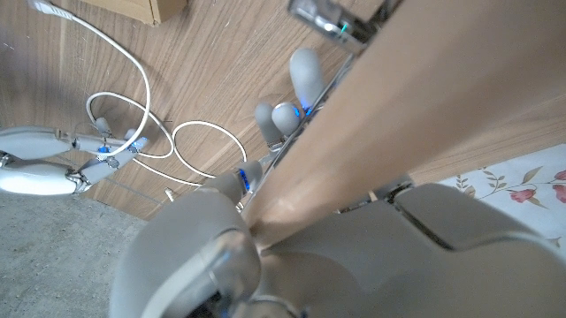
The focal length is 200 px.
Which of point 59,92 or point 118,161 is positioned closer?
point 118,161

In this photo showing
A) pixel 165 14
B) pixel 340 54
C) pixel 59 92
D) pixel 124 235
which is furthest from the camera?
pixel 124 235

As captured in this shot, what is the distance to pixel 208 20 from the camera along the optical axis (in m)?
0.249

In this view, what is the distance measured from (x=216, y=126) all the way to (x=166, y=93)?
0.311 feet

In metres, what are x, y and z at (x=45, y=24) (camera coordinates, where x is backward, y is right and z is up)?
(-0.281, -0.332, 0.184)

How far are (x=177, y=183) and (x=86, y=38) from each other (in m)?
0.348

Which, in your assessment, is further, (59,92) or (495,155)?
(59,92)

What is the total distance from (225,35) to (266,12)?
62 millimetres

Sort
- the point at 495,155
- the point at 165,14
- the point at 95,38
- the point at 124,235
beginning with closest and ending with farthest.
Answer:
the point at 165,14 < the point at 95,38 < the point at 495,155 < the point at 124,235

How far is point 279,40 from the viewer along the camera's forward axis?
0.253 metres

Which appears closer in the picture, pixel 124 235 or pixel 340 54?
pixel 340 54

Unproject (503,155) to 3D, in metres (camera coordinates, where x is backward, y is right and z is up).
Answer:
(-0.333, 0.382, 0.013)

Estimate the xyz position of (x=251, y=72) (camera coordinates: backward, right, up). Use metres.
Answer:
(-0.290, -0.039, 0.124)

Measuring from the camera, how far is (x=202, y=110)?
35.5cm

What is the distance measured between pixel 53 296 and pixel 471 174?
112.1cm

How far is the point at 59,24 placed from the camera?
0.279 meters

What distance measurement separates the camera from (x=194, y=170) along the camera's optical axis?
0.499 m

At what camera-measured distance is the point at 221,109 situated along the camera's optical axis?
1.140 ft

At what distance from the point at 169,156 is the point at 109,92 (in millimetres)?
161

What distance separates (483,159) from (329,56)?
328 mm

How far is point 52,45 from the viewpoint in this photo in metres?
0.303

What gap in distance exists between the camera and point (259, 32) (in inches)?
9.85

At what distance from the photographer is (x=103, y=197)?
70.6 cm
